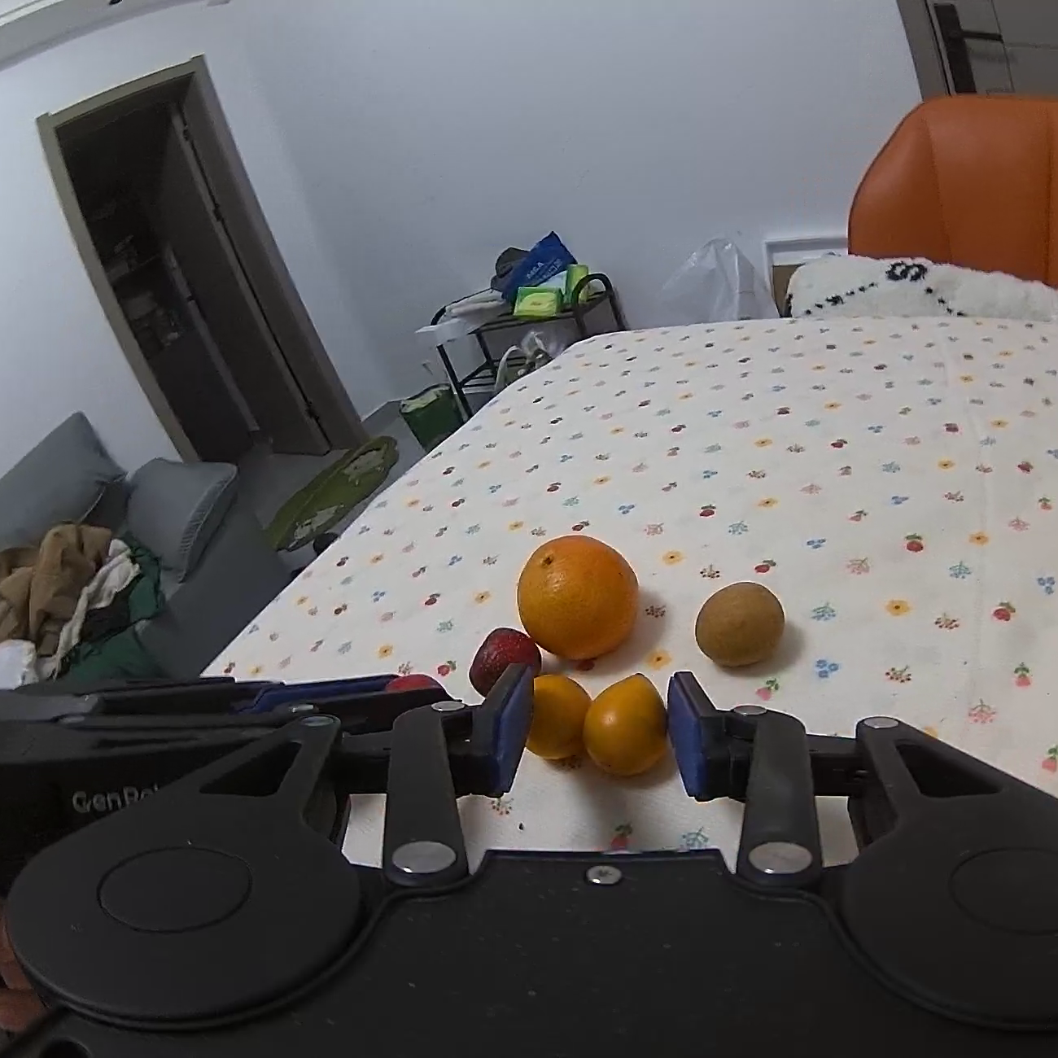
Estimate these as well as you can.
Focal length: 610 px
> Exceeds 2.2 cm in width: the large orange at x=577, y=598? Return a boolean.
True
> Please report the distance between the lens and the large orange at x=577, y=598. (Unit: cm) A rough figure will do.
19
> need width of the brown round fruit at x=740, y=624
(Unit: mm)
27
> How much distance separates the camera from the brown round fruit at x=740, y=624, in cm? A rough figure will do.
18
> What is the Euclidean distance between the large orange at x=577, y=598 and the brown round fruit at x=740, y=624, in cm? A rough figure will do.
5
